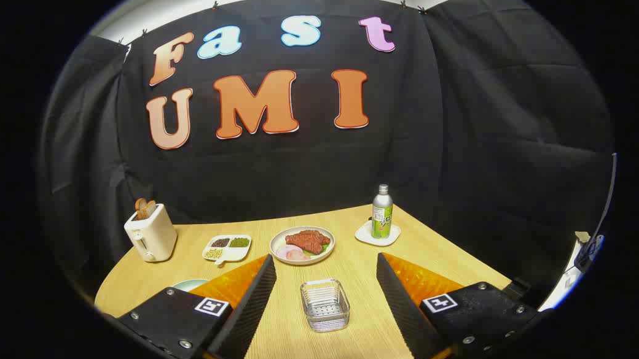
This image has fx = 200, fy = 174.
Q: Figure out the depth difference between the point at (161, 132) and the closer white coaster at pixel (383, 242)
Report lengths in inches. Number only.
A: 3.7
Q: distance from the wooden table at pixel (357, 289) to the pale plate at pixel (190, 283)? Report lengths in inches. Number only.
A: 15.9
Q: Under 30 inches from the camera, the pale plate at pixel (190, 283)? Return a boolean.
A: True
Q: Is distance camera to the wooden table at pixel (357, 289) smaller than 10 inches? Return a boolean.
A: False
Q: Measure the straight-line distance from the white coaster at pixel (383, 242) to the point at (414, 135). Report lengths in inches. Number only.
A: 22.9
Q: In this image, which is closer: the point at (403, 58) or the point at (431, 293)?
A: point at (431, 293)
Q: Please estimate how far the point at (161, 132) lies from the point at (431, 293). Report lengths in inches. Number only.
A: 38.2
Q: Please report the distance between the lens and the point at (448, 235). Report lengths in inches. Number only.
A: 33.4
